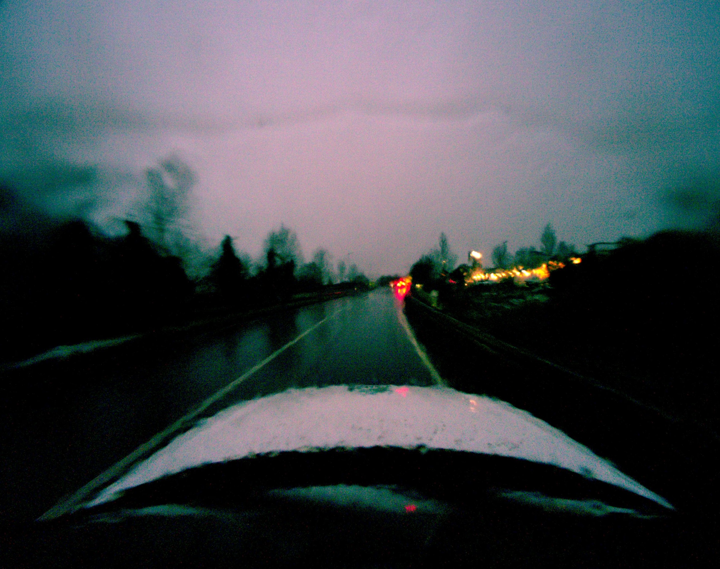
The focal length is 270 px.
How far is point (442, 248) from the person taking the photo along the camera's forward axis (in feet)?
80.4

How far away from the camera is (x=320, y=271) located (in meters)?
41.6

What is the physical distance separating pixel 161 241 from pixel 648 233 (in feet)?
67.5

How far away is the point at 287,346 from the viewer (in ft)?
22.2

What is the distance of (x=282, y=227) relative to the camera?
89.2 ft

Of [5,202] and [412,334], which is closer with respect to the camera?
[412,334]

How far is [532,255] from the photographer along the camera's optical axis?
39.1 meters

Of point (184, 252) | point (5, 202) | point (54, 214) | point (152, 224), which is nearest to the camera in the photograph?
point (152, 224)

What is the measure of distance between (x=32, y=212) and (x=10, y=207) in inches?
42.6

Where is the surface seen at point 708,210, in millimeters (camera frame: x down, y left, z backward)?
(-2123, -10215, -8021)

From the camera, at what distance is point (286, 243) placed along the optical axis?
87.5 feet

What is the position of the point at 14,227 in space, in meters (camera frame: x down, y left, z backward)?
(-4.14, 26.32, -20.22)

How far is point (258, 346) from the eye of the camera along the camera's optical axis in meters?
6.80

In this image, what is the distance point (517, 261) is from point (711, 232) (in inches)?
1686

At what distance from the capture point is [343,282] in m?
56.7

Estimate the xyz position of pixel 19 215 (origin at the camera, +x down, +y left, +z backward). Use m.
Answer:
(-5.15, 26.64, -20.76)

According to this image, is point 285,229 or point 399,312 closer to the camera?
point 399,312

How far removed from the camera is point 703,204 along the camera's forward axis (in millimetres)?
8075

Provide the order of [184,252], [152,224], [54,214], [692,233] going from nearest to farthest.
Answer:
1. [692,233]
2. [152,224]
3. [184,252]
4. [54,214]

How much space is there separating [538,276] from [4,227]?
5879cm

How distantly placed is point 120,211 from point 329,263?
31162 millimetres

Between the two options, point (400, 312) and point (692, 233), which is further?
point (400, 312)

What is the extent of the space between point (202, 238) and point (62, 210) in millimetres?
20926
